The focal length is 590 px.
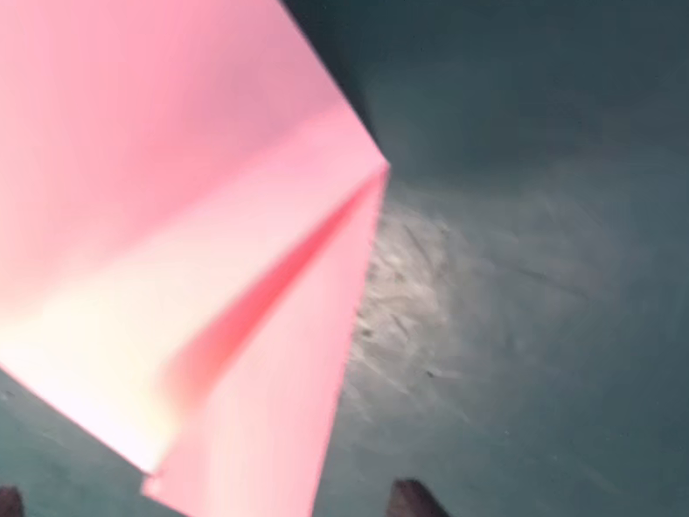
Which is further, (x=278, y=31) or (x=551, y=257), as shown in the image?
(x=551, y=257)

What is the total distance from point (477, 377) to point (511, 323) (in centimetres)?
1.7

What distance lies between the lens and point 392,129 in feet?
0.47

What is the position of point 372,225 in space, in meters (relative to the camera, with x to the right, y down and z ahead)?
(0.005, -0.008, 0.152)

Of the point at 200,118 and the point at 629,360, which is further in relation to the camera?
the point at 629,360

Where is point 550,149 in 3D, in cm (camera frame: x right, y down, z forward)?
(4.3, -2.4, 14.6)

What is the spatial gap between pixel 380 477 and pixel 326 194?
0.09 meters

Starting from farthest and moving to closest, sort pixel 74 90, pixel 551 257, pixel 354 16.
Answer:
pixel 551 257 > pixel 354 16 > pixel 74 90

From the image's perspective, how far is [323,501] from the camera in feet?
0.62

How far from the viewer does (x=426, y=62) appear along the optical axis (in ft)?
0.45

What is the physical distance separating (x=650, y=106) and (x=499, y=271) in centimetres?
4.5

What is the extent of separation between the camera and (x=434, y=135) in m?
0.14

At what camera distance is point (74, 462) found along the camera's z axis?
0.19m

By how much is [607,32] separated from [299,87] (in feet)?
0.21

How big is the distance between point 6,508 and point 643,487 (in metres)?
0.16

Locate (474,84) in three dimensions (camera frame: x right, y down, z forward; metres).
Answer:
(0.027, -0.037, 0.140)

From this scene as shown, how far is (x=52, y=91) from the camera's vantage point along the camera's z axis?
0.10 m

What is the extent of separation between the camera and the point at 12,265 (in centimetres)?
10.8

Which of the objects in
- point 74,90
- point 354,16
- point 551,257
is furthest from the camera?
point 551,257

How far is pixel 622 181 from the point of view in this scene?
0.489 feet

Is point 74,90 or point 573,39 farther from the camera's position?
point 573,39

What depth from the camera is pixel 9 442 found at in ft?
0.62

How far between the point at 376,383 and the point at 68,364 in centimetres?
8.4
